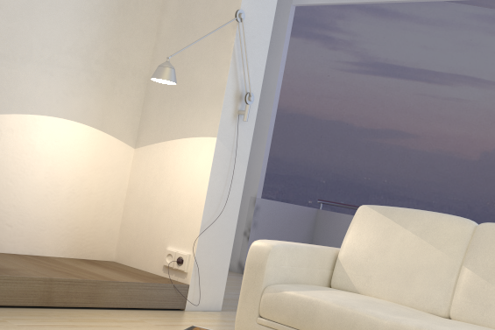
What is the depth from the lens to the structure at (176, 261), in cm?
487.5
